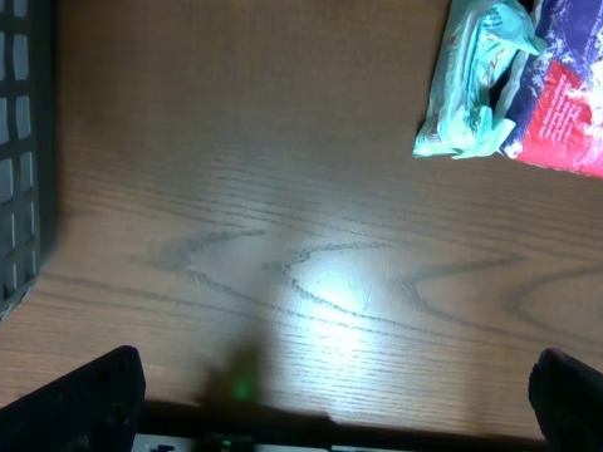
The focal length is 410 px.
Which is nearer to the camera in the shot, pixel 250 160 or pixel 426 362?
pixel 250 160

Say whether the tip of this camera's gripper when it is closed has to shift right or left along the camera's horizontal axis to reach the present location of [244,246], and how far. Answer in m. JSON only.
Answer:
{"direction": "left", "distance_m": 0.055}

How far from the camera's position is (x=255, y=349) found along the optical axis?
1.271 ft

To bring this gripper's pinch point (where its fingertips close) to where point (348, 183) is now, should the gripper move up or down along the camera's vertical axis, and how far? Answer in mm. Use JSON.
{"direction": "up", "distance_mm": 68}

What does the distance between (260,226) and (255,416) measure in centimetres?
20.4

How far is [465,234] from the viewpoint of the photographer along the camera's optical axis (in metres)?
0.334

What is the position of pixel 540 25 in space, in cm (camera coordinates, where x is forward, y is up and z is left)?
(24.0, 12.5, -14.9)

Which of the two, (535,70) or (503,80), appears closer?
(535,70)

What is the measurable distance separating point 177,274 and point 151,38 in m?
0.190

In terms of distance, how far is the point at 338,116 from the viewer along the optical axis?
311mm

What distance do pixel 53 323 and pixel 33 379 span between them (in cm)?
7.3

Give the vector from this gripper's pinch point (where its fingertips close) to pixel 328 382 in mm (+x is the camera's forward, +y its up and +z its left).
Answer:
(300, -118, -20)

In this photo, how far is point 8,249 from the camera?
284mm

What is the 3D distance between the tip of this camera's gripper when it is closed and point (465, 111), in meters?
0.215

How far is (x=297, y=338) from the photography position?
1.248 ft

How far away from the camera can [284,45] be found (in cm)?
29.8

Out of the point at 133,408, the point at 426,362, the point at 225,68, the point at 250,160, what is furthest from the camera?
the point at 426,362

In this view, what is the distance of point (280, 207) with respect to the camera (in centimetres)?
33.9

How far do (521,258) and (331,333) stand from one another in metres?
0.182

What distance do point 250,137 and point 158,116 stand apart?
0.235 ft

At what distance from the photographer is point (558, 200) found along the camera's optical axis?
0.318m

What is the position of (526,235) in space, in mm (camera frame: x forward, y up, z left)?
(330, -8, -191)

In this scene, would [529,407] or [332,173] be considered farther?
[529,407]

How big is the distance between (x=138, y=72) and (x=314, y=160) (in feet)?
0.479

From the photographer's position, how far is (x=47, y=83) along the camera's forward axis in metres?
0.301

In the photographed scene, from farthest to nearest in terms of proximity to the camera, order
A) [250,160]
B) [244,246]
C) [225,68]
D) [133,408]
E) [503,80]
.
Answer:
[244,246] > [250,160] > [225,68] > [503,80] > [133,408]

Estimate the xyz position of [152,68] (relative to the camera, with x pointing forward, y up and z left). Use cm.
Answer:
(31.2, 11.7, 11.0)
